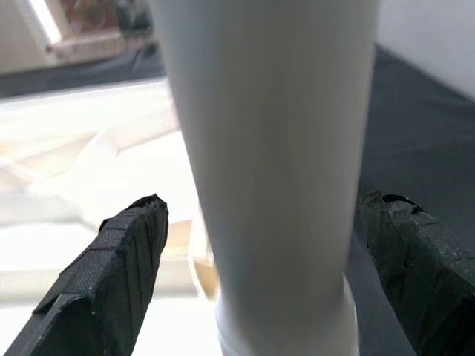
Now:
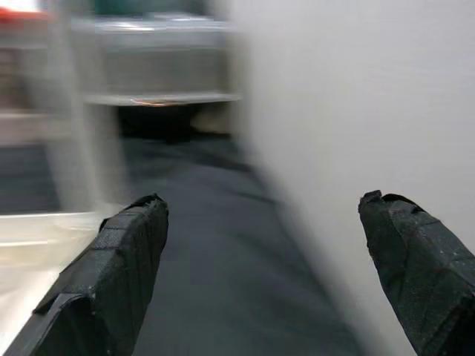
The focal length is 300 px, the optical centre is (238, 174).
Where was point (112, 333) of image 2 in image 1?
on the gripper
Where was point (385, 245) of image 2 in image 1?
on the gripper
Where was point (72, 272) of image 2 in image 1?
on the gripper
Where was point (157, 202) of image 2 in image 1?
on the gripper
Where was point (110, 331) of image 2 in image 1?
on the gripper
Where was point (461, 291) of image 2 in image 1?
on the gripper
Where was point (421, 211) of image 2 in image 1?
on the gripper
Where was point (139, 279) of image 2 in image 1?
on the gripper
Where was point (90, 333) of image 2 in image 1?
on the gripper
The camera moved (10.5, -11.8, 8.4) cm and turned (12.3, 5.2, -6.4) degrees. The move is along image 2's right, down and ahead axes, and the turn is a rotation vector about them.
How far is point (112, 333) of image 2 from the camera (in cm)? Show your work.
Same point in image 1: it moves with the camera, so can't triangulate
Depth: about 6.6 cm
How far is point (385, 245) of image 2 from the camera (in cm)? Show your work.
Same point in image 1: it moves with the camera, so can't triangulate
Depth: about 8.8 cm
